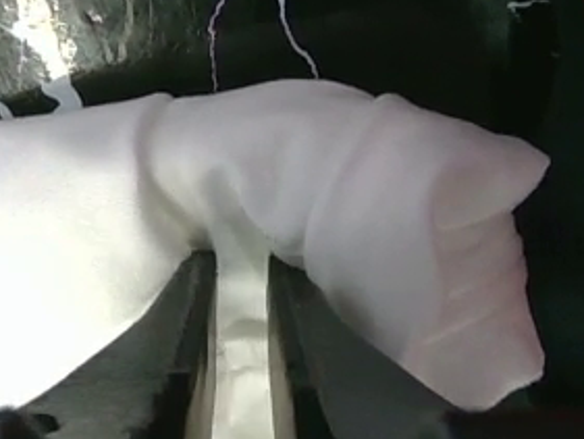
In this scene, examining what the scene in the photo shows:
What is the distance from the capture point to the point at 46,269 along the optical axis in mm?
137

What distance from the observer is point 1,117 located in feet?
0.450

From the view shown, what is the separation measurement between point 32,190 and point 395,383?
0.072 metres

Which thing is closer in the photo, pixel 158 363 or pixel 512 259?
pixel 158 363

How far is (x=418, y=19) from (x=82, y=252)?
0.218 feet

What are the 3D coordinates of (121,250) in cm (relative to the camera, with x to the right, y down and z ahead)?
(-2.8, 0.5, 13.4)

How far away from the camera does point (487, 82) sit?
134 millimetres

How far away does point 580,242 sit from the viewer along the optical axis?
0.155 m

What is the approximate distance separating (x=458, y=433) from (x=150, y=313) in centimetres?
8.1

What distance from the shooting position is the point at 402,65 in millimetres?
132

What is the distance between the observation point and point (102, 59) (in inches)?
5.14

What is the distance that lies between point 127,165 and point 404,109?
4.4 cm

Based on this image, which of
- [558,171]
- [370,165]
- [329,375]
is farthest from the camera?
[558,171]

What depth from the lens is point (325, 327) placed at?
10.6 centimetres

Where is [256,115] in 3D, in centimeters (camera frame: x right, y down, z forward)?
(-0.6, -1.6, 12.7)

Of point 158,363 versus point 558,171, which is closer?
point 158,363

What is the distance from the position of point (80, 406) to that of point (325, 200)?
0.057 meters

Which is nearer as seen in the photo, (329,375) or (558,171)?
(329,375)

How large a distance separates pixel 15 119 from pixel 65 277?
1.11 inches

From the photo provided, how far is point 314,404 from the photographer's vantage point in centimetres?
8.2

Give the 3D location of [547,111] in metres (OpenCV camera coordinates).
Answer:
(0.043, -0.018, 0.138)

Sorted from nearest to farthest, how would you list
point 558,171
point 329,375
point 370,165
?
point 329,375 < point 370,165 < point 558,171

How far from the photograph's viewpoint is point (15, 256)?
0.447ft
